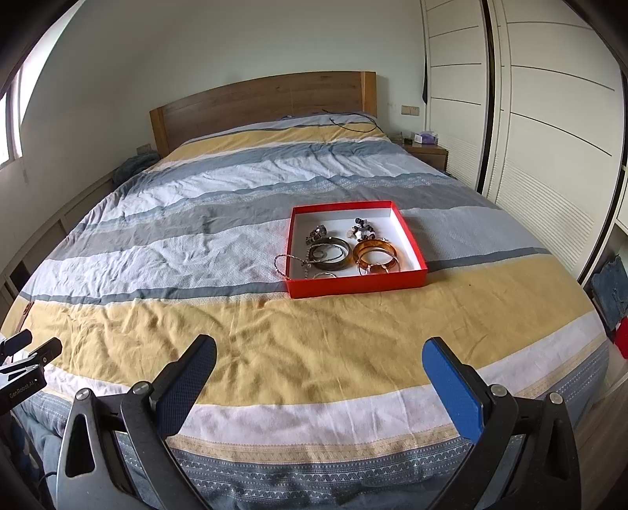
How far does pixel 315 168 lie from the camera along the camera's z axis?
2.656 ft

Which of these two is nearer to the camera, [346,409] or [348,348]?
[346,409]

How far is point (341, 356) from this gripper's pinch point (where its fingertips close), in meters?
0.16

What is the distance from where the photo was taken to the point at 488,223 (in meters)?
0.47

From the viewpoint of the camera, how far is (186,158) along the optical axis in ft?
4.12

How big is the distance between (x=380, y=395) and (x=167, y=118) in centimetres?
224.5

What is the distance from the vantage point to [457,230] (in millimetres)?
445

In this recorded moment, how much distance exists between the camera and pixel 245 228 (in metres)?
0.50

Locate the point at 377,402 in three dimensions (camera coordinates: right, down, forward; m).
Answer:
(0.061, 0.141, 0.218)

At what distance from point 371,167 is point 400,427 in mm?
814

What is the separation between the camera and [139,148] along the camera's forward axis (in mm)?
1546

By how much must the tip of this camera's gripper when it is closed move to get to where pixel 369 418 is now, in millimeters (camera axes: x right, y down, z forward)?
(50, 116, 77)

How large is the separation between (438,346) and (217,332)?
291mm

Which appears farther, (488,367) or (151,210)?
(151,210)

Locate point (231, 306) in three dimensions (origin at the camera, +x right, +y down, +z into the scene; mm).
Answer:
(-132, 59, 342)

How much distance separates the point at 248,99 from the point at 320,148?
94.1cm

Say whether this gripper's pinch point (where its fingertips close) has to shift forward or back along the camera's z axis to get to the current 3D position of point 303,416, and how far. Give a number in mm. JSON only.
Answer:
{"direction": "forward", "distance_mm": 84}

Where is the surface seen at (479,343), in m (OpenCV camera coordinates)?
(0.206, 0.098, 0.251)

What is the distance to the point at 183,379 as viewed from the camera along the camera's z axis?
0.07 meters

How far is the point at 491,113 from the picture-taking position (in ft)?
3.17

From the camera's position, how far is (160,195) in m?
0.81

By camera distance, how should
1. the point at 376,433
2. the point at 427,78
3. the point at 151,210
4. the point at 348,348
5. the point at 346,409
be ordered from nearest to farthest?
the point at 376,433
the point at 346,409
the point at 348,348
the point at 151,210
the point at 427,78

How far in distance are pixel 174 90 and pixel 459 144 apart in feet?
7.42

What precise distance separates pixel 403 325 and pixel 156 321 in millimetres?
368

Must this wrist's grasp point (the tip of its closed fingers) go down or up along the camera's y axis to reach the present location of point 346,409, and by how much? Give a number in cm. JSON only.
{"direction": "down", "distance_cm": 11.0}

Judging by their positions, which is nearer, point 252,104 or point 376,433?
point 376,433

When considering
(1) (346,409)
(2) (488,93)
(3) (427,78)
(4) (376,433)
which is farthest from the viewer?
(3) (427,78)
